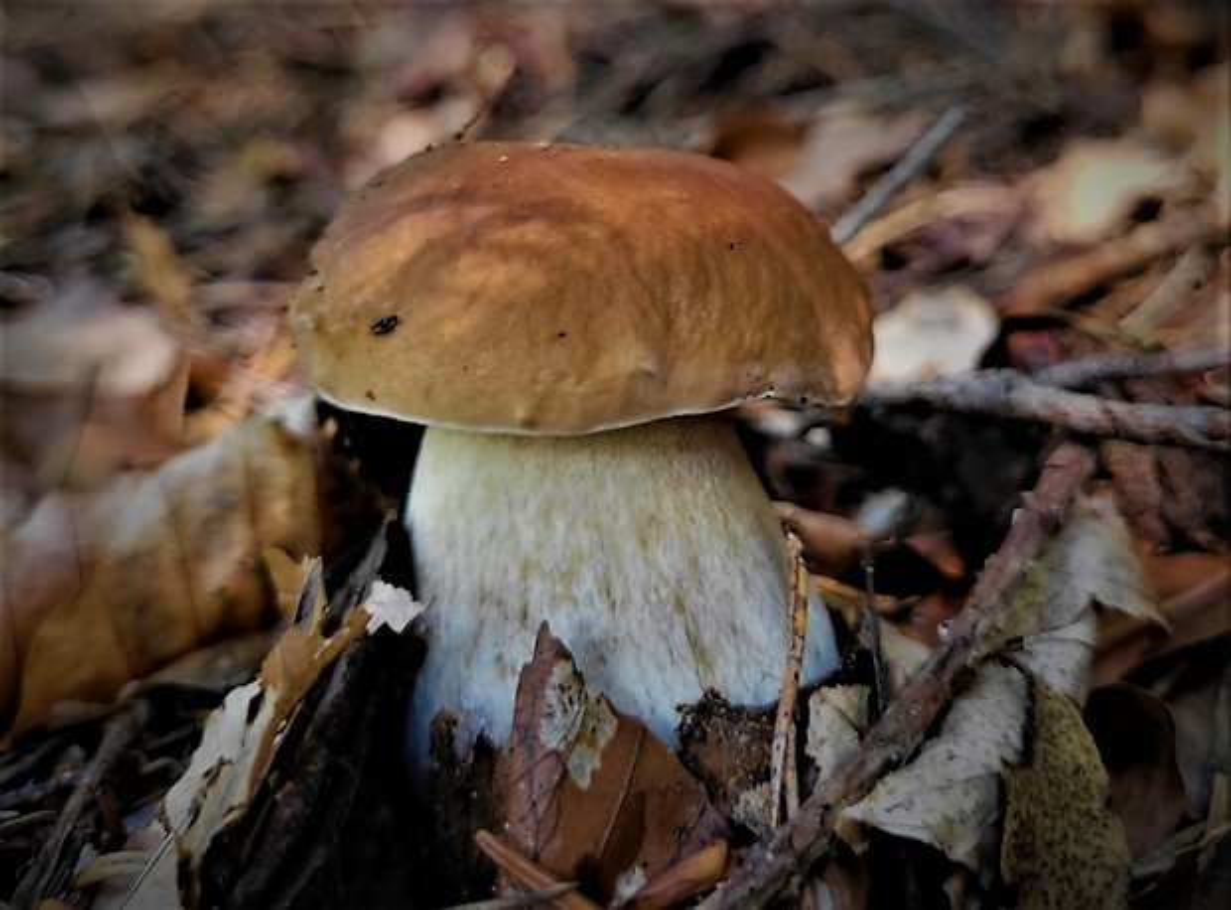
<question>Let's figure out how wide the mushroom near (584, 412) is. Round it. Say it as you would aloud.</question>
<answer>Ten centimetres.</answer>
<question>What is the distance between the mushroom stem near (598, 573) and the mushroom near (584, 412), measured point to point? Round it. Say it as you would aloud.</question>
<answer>Four centimetres.</answer>
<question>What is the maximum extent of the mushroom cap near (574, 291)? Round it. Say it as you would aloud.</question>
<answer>Nine centimetres.</answer>
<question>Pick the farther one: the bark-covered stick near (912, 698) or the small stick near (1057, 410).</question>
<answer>The small stick.</answer>
